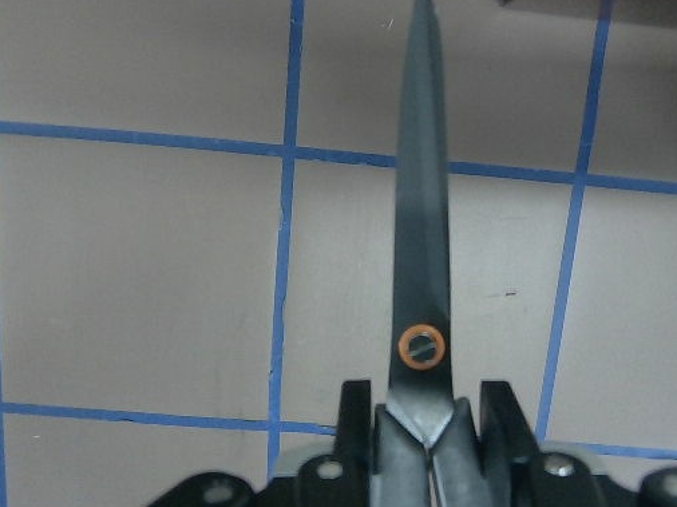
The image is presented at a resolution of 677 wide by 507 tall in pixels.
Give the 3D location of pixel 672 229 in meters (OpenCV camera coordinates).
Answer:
(0.278, -0.020, 0.499)

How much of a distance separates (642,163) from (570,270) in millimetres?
105

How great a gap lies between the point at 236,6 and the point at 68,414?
365 millimetres

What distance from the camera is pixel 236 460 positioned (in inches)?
21.46

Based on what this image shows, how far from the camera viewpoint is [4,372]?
536 millimetres

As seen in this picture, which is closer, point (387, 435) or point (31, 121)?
point (387, 435)

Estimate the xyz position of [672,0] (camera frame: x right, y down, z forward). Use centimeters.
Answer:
(22.1, -16.8, 39.2)

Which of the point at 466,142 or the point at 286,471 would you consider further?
the point at 466,142

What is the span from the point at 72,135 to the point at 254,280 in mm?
182

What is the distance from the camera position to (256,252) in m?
0.512

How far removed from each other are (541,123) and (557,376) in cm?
21.6

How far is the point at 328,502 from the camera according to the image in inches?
4.10

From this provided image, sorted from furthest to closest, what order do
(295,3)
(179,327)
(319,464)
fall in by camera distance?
1. (179,327)
2. (295,3)
3. (319,464)

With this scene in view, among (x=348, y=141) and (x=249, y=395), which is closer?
(x=348, y=141)

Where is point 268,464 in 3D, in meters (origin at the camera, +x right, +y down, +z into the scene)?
(-0.061, 0.184, 0.546)

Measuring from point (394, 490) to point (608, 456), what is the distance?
19.05 inches

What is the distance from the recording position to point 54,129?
0.499 meters

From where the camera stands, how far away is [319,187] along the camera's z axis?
0.501 metres

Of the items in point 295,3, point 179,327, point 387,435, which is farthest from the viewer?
point 179,327

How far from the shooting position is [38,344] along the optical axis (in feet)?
1.739

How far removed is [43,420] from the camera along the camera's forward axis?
1.778 ft

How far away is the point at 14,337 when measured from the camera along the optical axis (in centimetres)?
53.0

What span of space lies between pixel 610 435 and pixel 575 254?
16.7 cm
